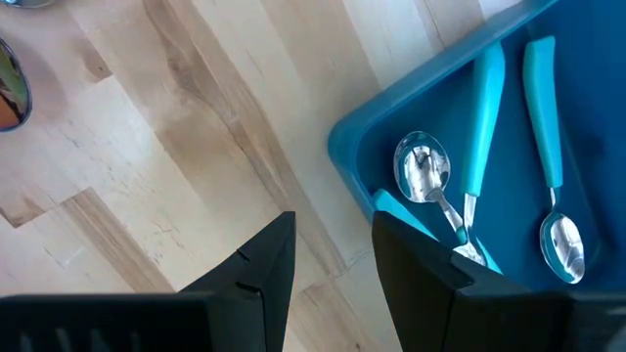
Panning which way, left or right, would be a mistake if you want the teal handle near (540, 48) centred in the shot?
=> left
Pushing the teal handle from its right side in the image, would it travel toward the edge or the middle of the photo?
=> the middle
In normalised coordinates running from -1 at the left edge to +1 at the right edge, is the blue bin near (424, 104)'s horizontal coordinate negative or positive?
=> positive
